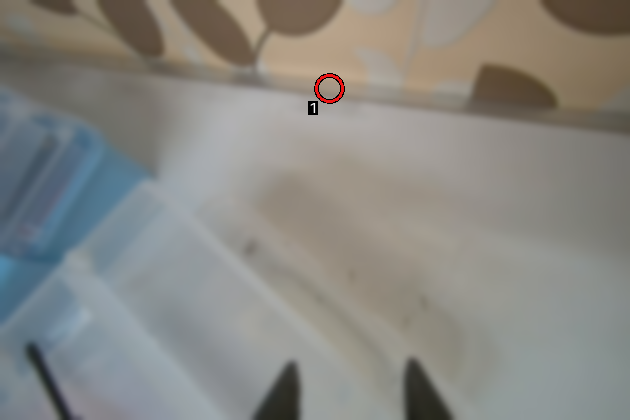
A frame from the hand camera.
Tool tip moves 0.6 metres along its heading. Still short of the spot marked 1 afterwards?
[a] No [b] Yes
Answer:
[a] No
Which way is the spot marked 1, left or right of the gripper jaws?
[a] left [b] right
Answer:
[a] left
